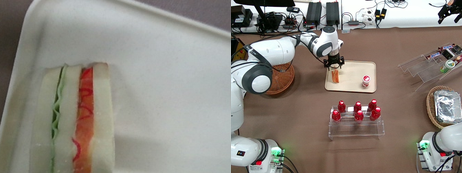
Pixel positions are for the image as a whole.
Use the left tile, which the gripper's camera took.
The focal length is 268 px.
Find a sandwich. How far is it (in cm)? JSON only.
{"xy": [72, 152], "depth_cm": 15.8}
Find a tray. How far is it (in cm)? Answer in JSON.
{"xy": [222, 118], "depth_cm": 21.1}
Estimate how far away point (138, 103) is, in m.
0.207
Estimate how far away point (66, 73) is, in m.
0.193
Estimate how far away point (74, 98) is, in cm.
17.9
